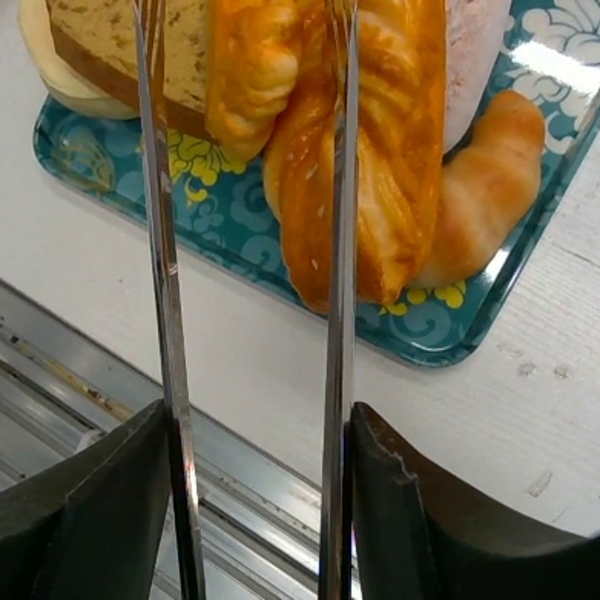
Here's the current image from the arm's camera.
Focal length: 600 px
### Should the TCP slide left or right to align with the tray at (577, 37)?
right

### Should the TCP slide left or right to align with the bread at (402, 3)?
right

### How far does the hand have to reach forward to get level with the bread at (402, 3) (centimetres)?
12.7 centimetres

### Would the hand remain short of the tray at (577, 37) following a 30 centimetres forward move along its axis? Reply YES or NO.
NO

